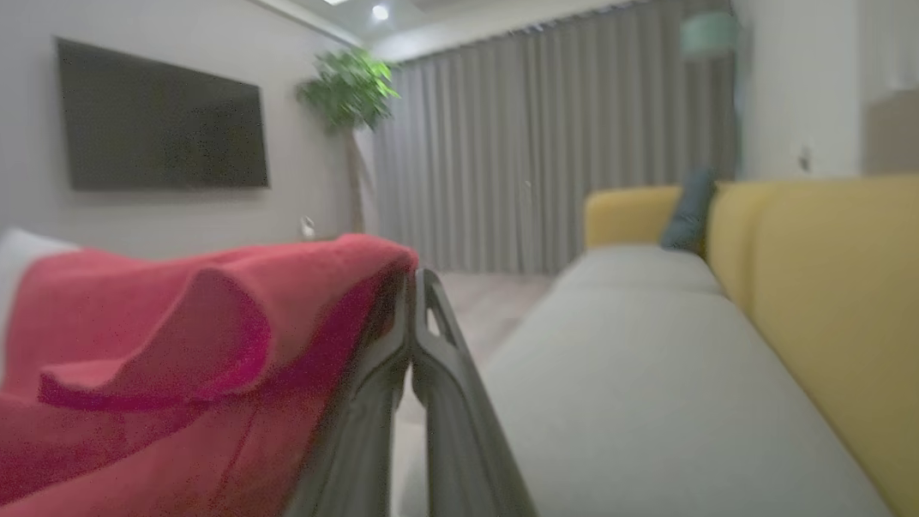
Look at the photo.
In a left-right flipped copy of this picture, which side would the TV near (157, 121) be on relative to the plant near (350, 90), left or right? right
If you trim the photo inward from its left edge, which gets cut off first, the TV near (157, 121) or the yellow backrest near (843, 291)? the TV
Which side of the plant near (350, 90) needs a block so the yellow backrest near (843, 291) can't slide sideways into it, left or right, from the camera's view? right
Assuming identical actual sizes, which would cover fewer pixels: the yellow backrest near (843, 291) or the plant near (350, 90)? the plant
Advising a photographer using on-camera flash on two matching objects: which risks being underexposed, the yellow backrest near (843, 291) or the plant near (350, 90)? the plant
